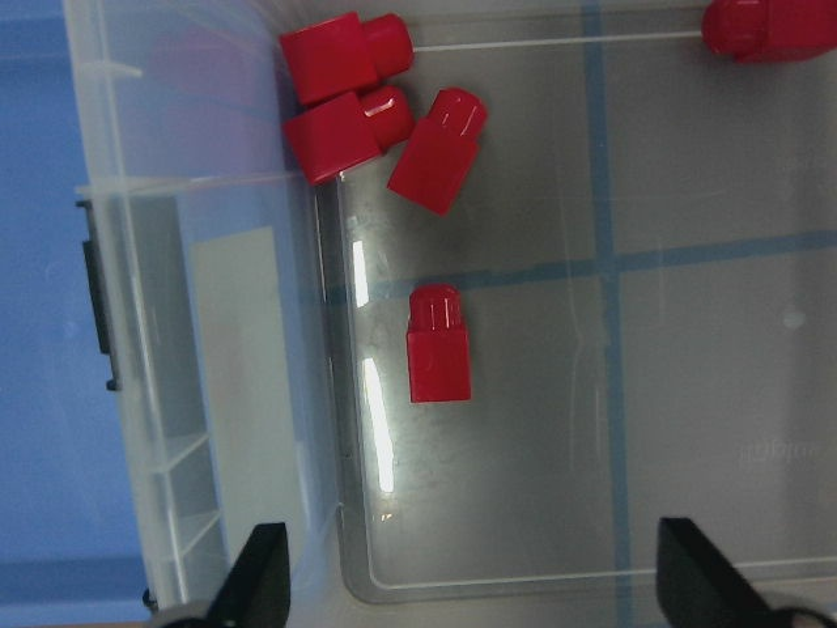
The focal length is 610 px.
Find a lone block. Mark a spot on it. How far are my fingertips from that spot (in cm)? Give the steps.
Where the fingertips would meet: at (469, 534), depth: about 16.0 cm
Lone block: at (438, 344), depth: about 29.9 cm
Forward = object depth - fingertip depth = 29.9 - 16.0 = 13.9 cm
Right of the fingertips: about -0.4 cm
Down from the fingertips: about -4.4 cm
Straight-line distance = sqrt(forward^2 + right^2 + down^2) = sqrt(13.9^2 + (-0.4)^2 + (-4.4)^2) = 14.6 cm
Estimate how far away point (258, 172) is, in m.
0.251
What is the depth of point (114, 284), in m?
0.161
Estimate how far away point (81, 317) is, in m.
0.332
